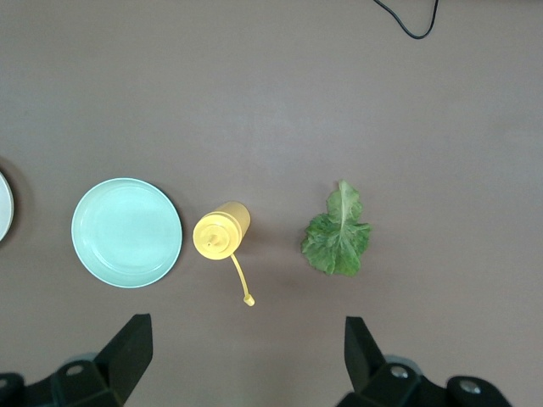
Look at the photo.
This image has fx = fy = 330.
1. Suppose the fingers open to 0.18 meters. Is the green lettuce leaf narrow enough to slip between them? Answer yes or no.
yes
2. Which side is the green lettuce leaf on compared to the yellow squeeze bottle in the image, right or left?
right
3. If the robot picked up the yellow squeeze bottle, which horizontal direction would it need to carry it to reach the mint green plate near column 128, row 231?
left
